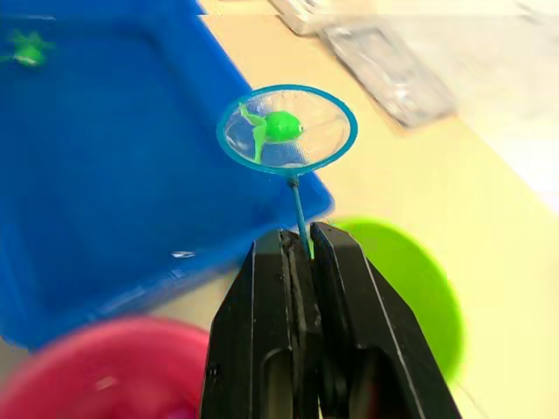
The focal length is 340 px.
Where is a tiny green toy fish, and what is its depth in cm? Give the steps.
Location: (278, 127)
Edges: (253, 132), (298, 118)
Size in the image = √((298 − 253)² + (132 − 118)²) = 47 px
True size ≈ 2.6 cm
Distance = focal length × true size / size in the image = 340 × 2.6 / 47 = 18.8 cm
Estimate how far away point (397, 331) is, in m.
0.059
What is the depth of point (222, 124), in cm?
19.4
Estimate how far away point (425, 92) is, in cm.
54.0
